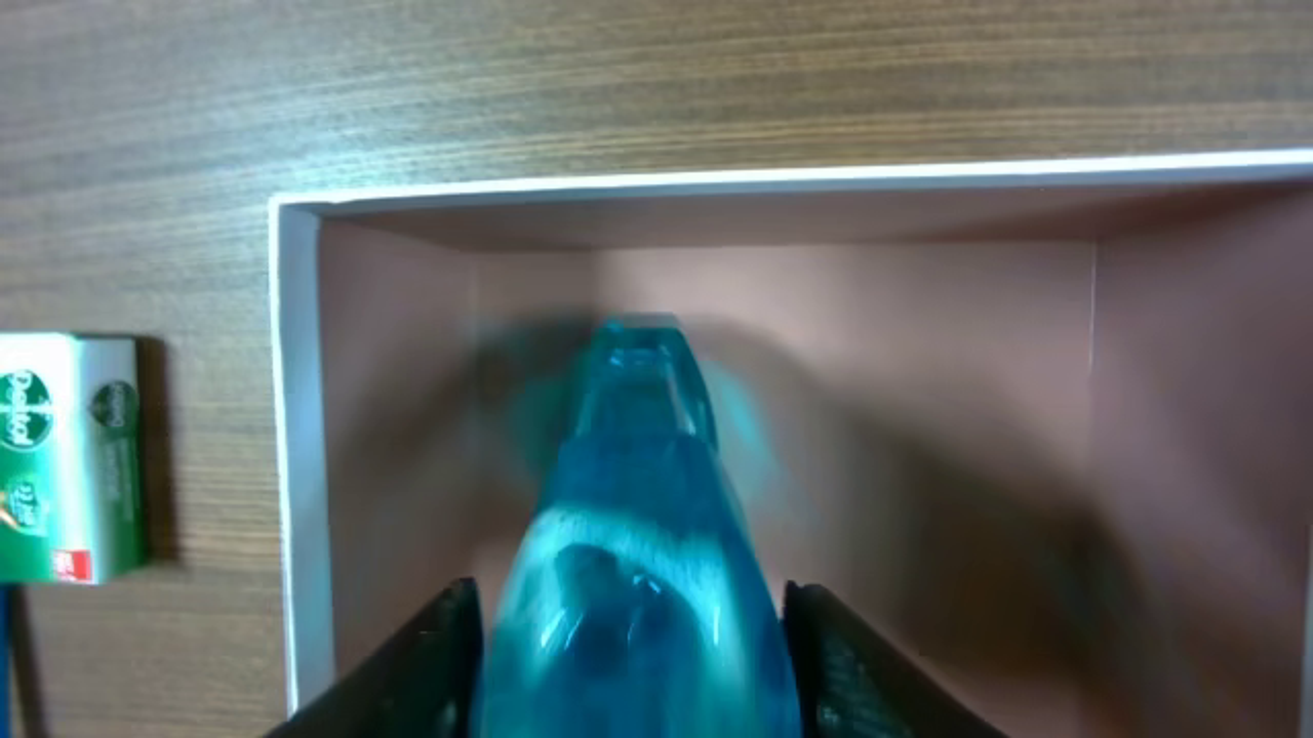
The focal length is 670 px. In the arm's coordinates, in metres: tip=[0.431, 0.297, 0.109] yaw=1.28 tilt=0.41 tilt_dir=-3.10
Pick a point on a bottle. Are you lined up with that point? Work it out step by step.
Bottle: pixel (637, 648)
Going straight down, the gripper lands at: (648, 611)
Offset right in the picture ≈ 0.003 m
Offset up in the picture ≈ 0.009 m, ignoring height (the point only appears below the landing spot because of the viewpoint)
Picture right, in the arm's axes = (cos(yaw), sin(yaw)) = (cos(1.28), sin(1.28)) = (0.287, 0.958)
Picture up, in the arm's axes = (-sin(yaw), cos(yaw)) = (-0.958, 0.287)
Move = offset right × picture right + offset up × picture up = 0.003 × (0.287, 0.958) + 0.009 × (-0.958, 0.287) = (-0.008, 0.005) m
New position = tip + move = (0.431, 0.297) + (-0.008, 0.005) = (0.423, 0.302) m
Length of the move = √((-0.008)² + 0.005²) = 0.009 m
Lined up (within 0.02 m)? 0.009 < 0.02, so yes
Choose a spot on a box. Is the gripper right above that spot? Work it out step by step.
Box: pixel (1000, 337)
Going straight down, the gripper lands at: (648, 611)
Offset right in the picture ≈ 0.086 m
Offset up in the picture ≈ 0.040 m
Picture right, in the arm's axes = (cos(yaw), sin(yaw)) = (cos(1.28), sin(1.28)) = (0.287, 0.958)
Picture up, in the arm's axes = (-sin(yaw), cos(yaw)) = (-0.958, 0.287)
Move = offset right × picture right + offset up × picture up = 0.086 × (0.287, 0.958) + 0.040 × (-0.958, 0.287) = (-0.014, 0.094) m
New position = tip + move = (0.431, 0.297) + (-0.014, 0.094) = (0.417, 0.391) m
Length of the move = √((-0.014)² + 0.094²) = 0.095 m
Lined up (within 0.02 m)? 0.095 ≥ 0.02, so no
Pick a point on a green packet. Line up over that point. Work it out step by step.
Green packet: pixel (70, 406)
Going straight down, the gripper lands at: (648, 611)
Offset right in the picture ≈ -0.211 m
Offset up in the picture ≈ 0.016 m
Picture right, in the arm's axes = (cos(yaw), sin(yaw)) = (cos(1.28), sin(1.28)) = (0.287, 0.958)
Picture up, in the arm's axes = (-sin(yaw), cos(yaw)) = (-0.958, 0.287)
Move = offset right × picture right + offset up × picture up = -0.211 × (0.287, 0.958) + 0.016 × (-0.958, 0.287) = (-0.076, -0.198) m
New position = tip + move = (0.431, 0.297) + (-0.076, -0.198) = (0.355, 0.099) m
Length of the move = √((-0.076)² + (-0.198)²) = 0.212 m
Lined up before moving (within 0.02 m)? 0.212 ≥ 0.02, so no
